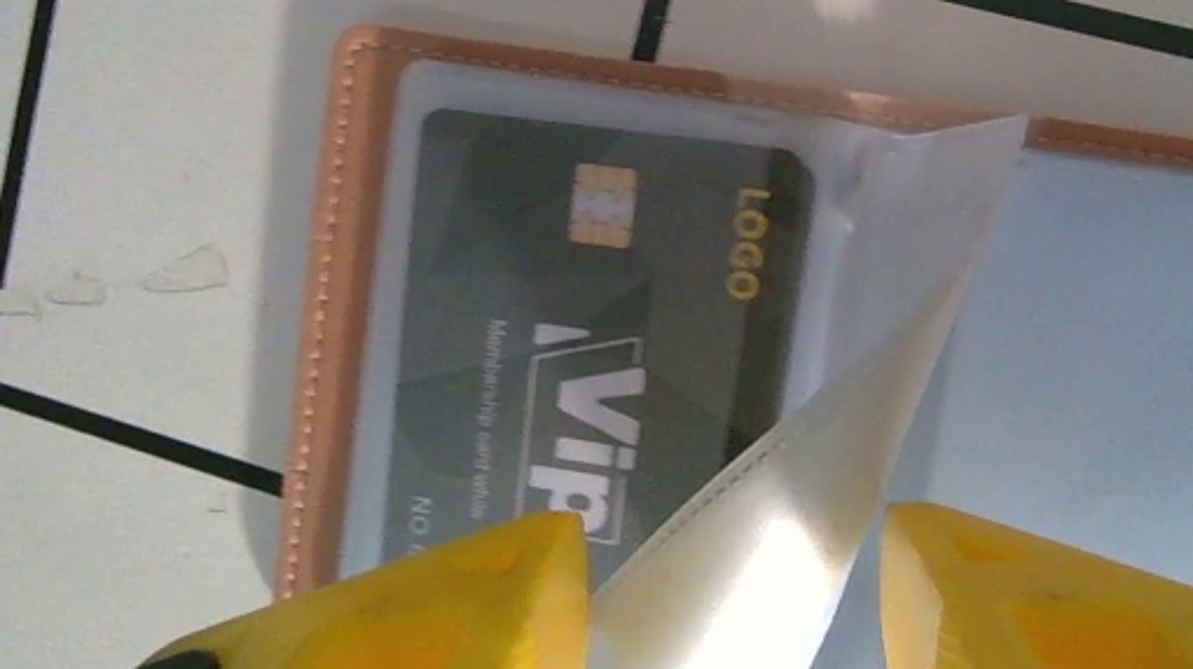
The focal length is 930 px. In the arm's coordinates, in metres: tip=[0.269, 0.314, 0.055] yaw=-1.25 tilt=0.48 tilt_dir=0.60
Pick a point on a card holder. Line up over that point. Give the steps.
Card holder: pixel (1180, 349)
Where the gripper would land: (751, 504)
Error right in the picture ≈ 0.056 m
Error up in the picture ≈ 0.015 m
Picture right, in the arm's axes = (cos(yaw), sin(yaw)) = (cos(-1.25), sin(-1.25)) = (0.315, -0.949)
Picture up, in the arm's axes = (-sin(yaw), cos(yaw)) = (0.949, 0.315)
Move = error right * picture right + error up * picture up = 0.056 * (0.315, -0.949) + 0.015 * (0.949, 0.315) = (0.032, -0.048) m
Goal = tip + move = (0.269, 0.314) + (0.032, -0.048) = (0.301, 0.266) m
Length of the move = sqrt(0.032^2 + (-0.048)^2) = 0.058 m
Lined up to begin with (within 0.02 m)? 0.058 >= 0.02, so no
